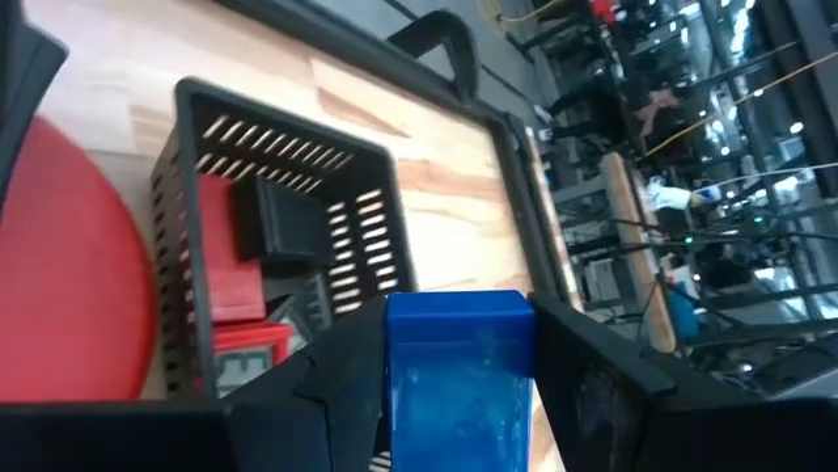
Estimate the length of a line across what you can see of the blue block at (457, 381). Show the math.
Real span ≈ 3.1 cm
Edge pixels: (389, 381), (530, 381)
Span in pixels = 530 - 389 = 141 px
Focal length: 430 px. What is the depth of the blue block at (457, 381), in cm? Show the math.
Distance = focal length * real span / span in pixels = 430 * 3.1 / 141 = 9.5 cm
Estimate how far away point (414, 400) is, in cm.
9.1
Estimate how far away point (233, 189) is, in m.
0.180
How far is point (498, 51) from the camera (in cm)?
352.5
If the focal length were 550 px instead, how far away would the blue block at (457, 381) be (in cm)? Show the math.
Distance = focal length * real span / span in pixels = 550 * 3.1 / 141 = 12.1 cm
